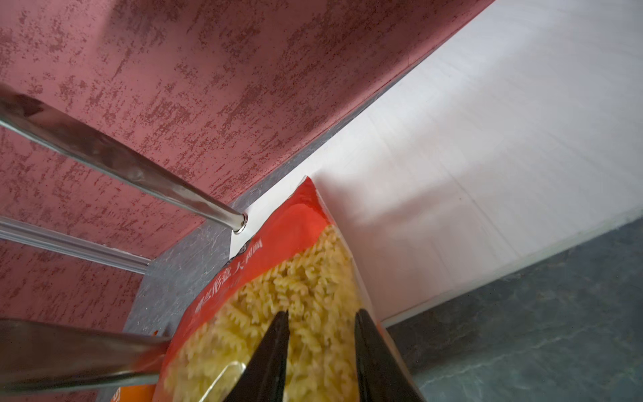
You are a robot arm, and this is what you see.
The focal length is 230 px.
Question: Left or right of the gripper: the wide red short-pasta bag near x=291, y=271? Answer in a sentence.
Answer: To bring the tool in line with the wide red short-pasta bag near x=291, y=271, nudge it left.

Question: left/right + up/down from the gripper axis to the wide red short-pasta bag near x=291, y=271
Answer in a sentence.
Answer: The sideways and vertical offset from the gripper's axis to the wide red short-pasta bag near x=291, y=271 is 1.6 centimetres to the left and 2.5 centimetres down.

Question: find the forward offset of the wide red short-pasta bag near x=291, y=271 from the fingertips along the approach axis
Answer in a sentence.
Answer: Ignoring sideways offset, the wide red short-pasta bag near x=291, y=271 is ahead of the fingertips along the approach axis by 5.4 centimetres.

